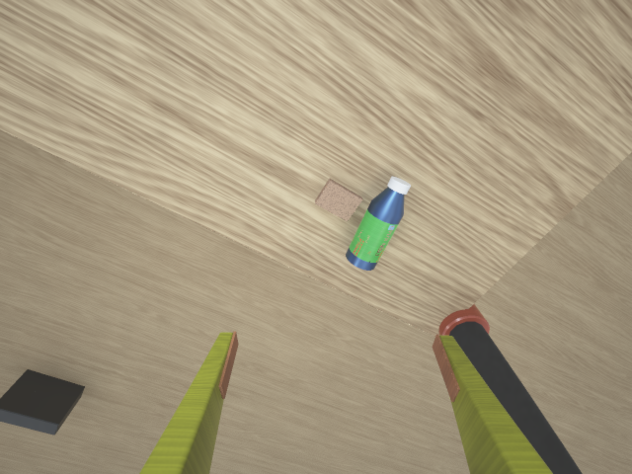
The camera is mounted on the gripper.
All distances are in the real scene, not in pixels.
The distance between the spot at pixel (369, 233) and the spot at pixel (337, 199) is 2.7 inches.
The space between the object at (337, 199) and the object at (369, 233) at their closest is 0.5 inches.
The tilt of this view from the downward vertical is 28 degrees.
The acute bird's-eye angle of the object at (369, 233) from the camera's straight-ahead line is 24 degrees.
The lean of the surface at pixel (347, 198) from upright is 89 degrees.
